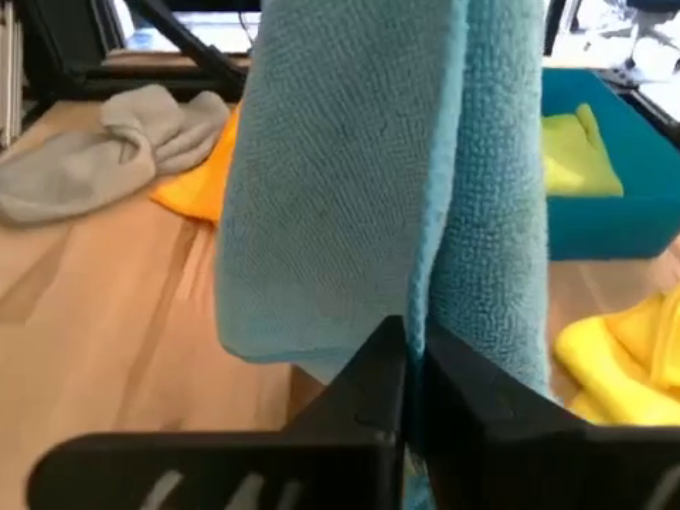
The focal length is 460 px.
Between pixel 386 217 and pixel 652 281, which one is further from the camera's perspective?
pixel 652 281

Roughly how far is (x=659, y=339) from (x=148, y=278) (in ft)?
1.150

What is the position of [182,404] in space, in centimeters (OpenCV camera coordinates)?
(-9.2, 8.7, 27.3)

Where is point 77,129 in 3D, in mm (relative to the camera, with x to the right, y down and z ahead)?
(-286, -137, 517)

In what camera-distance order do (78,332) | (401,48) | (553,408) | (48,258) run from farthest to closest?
(48,258)
(78,332)
(401,48)
(553,408)

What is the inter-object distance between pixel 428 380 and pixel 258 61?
83 mm

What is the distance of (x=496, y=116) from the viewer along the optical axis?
0.092 meters

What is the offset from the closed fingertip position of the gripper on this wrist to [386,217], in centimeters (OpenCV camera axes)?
(-0.6, -2.8, 0.3)

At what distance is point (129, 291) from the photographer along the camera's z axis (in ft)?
1.119

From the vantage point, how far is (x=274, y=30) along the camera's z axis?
0.349 feet

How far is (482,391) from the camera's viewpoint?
6.7 centimetres

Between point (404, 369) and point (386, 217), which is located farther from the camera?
point (386, 217)

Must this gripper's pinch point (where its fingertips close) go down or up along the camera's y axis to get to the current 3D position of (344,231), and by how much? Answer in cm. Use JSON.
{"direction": "up", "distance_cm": 2.5}

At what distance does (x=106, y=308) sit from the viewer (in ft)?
1.078

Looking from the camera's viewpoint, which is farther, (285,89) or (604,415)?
(604,415)

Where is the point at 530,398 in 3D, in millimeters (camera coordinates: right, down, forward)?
(28, 21, 65)

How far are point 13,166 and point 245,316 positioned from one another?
1.311 ft

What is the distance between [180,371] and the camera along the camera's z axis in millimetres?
290

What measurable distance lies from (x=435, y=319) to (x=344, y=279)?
3.0 centimetres

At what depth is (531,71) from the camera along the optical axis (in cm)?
9.3

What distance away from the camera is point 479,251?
99 millimetres

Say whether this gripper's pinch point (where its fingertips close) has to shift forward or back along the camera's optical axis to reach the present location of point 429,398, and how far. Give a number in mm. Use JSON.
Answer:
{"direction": "back", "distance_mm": 24}

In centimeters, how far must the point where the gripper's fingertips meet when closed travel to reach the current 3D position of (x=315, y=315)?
3.7

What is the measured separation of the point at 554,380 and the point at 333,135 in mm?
244

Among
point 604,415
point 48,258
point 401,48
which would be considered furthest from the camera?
point 48,258

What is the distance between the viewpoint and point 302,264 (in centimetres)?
13.0

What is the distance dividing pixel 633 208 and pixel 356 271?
29.0 cm
